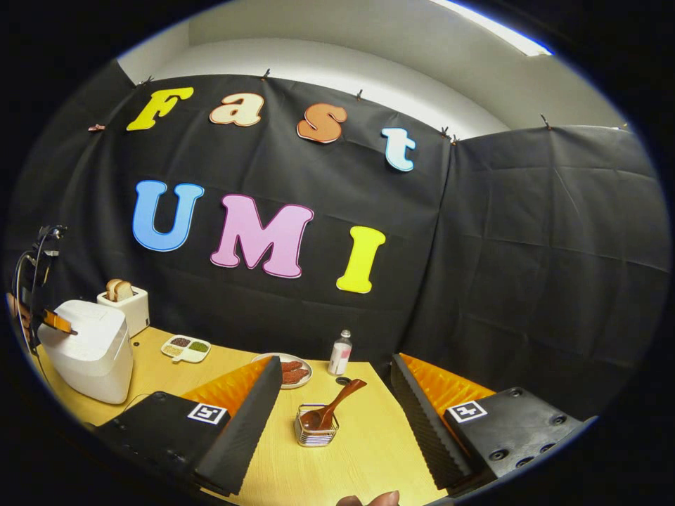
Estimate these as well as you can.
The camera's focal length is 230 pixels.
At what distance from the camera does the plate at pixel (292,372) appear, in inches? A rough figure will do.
24
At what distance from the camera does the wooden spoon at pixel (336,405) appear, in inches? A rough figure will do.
15
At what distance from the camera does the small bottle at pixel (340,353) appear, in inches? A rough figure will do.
26
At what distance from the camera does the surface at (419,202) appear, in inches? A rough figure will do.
41
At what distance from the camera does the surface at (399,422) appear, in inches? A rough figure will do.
16
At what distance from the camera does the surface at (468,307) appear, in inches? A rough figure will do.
31
